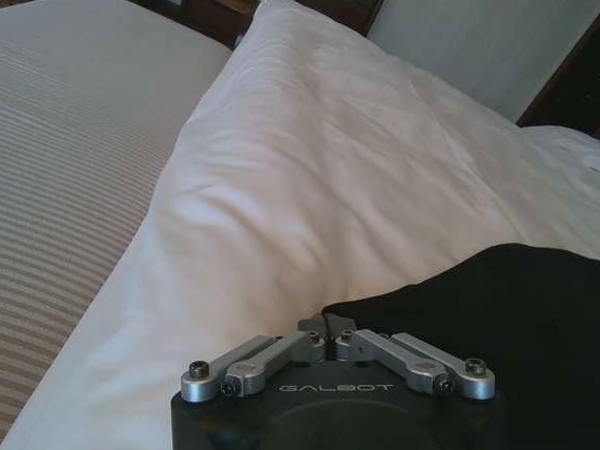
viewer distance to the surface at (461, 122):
0.82m.
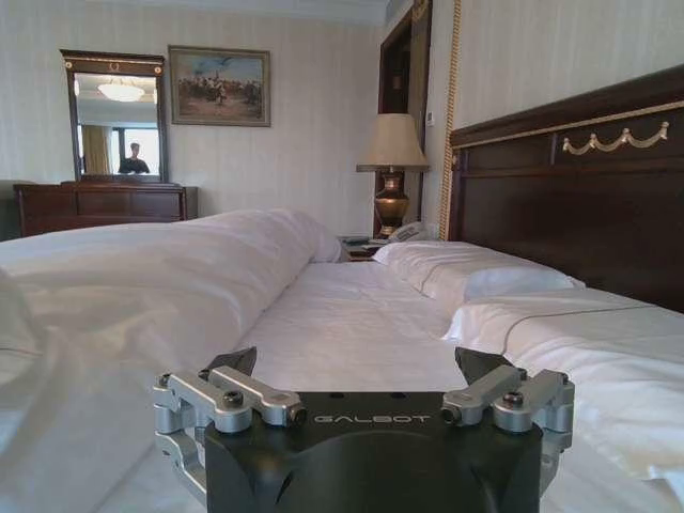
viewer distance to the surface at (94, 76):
3.22m.
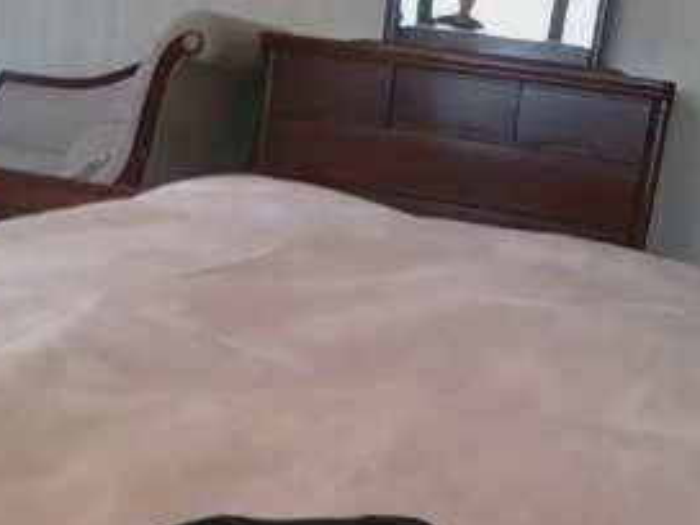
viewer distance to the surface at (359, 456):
0.44m.
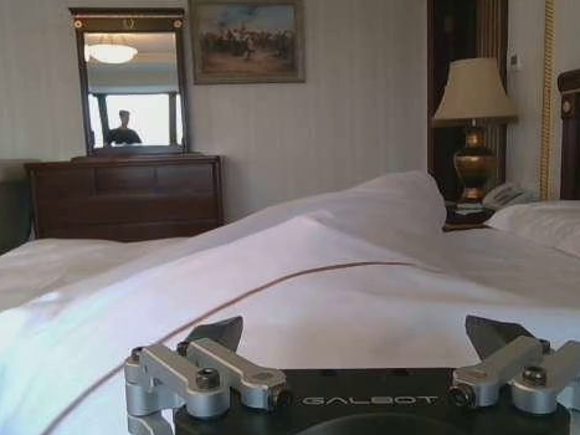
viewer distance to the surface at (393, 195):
1.06m.
